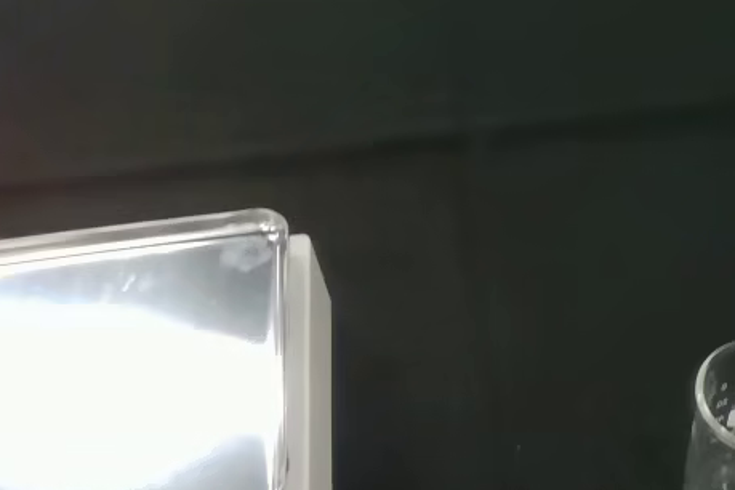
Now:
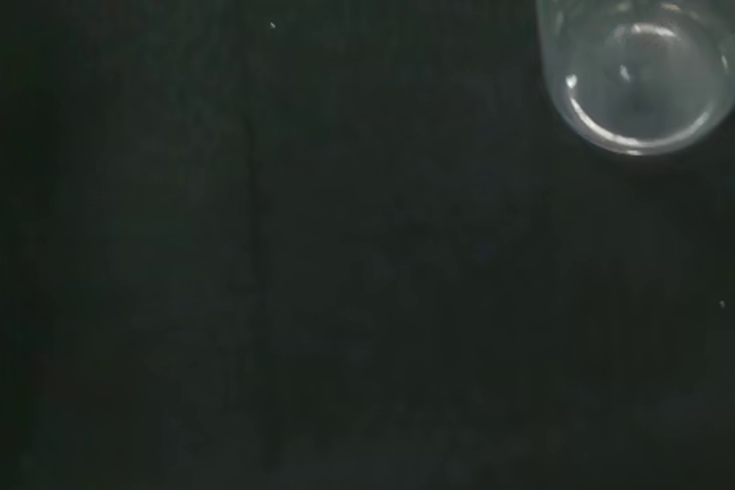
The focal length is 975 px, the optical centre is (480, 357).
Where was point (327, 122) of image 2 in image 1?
out of view
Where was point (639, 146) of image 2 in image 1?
out of view
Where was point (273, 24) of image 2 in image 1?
[518, 447]
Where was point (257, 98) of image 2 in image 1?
[511, 489]
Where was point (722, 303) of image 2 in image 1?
out of view
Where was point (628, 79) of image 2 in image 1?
out of view
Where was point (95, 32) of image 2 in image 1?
[413, 444]
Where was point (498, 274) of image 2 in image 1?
out of view
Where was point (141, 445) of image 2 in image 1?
out of view
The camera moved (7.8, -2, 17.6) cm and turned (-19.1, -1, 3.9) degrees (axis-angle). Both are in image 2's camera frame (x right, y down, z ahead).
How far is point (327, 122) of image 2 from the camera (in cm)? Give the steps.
Match in image 1: out of view, so can't triangulate
Depth by eye ≈ 25.1 cm
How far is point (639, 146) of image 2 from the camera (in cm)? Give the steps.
Match in image 1: out of view, so can't triangulate
Depth by eye ≈ 23.7 cm
